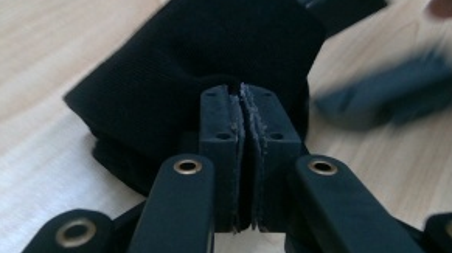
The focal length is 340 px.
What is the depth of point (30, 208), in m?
0.122
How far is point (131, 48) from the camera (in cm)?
9.8
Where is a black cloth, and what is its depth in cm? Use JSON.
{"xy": [232, 34], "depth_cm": 9.8}
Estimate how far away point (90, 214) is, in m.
0.062
